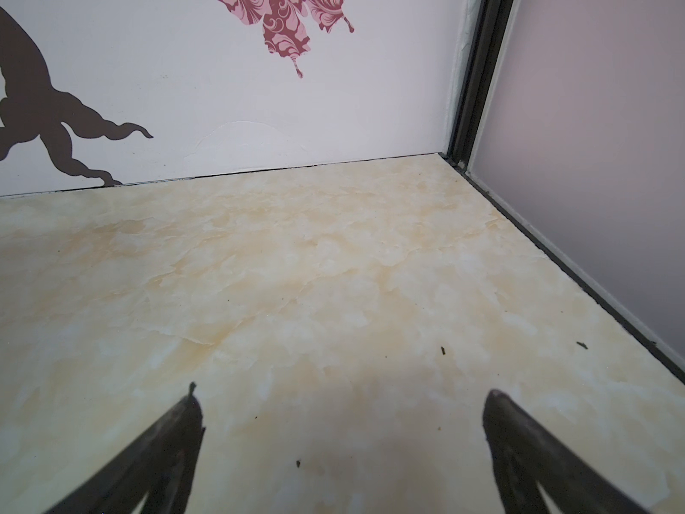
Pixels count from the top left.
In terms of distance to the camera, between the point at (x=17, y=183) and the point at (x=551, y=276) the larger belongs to the point at (x=17, y=183).
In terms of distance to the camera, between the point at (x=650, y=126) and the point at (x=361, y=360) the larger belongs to the point at (x=650, y=126).
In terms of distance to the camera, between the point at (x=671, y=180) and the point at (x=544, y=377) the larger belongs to the point at (x=671, y=180).
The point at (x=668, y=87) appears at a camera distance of 232 mm.
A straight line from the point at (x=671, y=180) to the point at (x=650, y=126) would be 47 mm long.
